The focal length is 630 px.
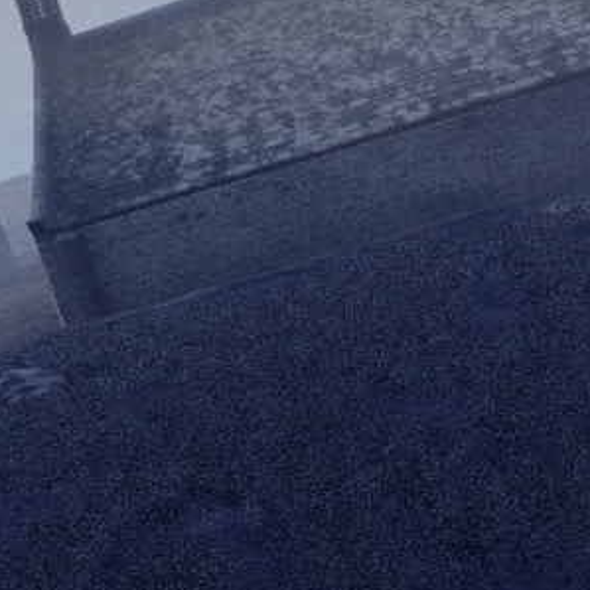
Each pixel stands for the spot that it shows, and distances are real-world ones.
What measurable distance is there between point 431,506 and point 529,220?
34.8 ft

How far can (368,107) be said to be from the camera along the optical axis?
1907 cm

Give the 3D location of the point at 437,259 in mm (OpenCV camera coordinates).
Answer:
(2856, -710, 14175)

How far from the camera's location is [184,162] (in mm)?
18629

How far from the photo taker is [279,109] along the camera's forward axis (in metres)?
19.4

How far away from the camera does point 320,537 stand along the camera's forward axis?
187 inches

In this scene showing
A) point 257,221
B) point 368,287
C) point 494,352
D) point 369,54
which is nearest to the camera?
point 494,352

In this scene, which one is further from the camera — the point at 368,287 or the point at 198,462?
the point at 368,287

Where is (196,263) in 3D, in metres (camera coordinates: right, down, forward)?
(-3.03, -0.92, 18.66)

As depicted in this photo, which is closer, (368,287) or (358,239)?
(368,287)

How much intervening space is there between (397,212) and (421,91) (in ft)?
11.1

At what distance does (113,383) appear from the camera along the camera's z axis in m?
10.7

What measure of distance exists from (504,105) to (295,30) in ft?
23.0

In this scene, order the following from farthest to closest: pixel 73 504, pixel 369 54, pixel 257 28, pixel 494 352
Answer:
pixel 257 28, pixel 369 54, pixel 494 352, pixel 73 504

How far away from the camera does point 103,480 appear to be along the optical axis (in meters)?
7.00

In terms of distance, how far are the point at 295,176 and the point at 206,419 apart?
11.7 metres

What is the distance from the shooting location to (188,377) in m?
9.82

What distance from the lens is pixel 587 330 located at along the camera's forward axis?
7.84 metres

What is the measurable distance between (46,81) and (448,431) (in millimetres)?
20192

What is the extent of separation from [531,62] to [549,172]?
3.06 metres

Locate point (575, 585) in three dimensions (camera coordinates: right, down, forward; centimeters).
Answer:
(187, 200, 461)

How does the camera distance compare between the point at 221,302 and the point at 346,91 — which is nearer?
the point at 221,302

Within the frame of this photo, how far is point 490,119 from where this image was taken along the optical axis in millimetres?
19028
